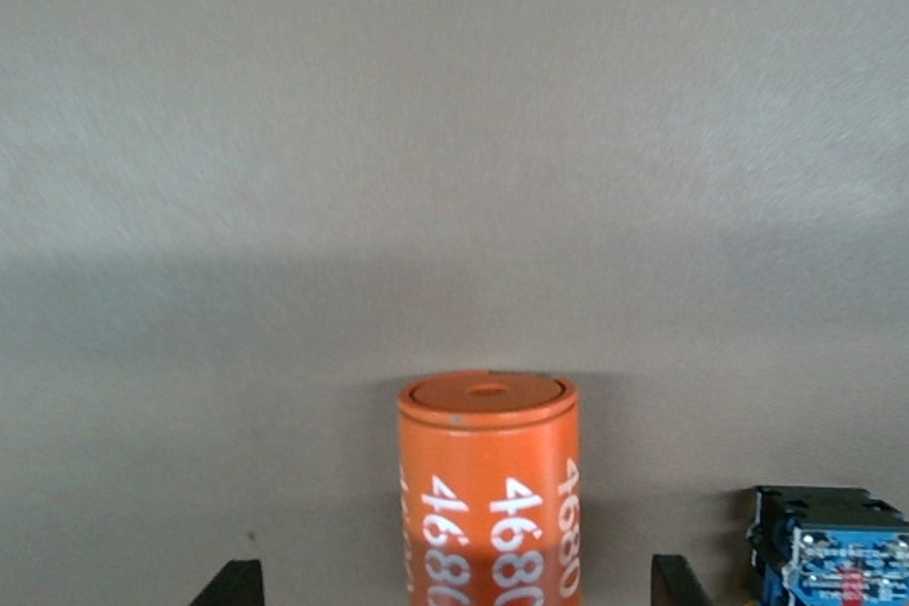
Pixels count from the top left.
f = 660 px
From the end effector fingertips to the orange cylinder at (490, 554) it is 17 millimetres.
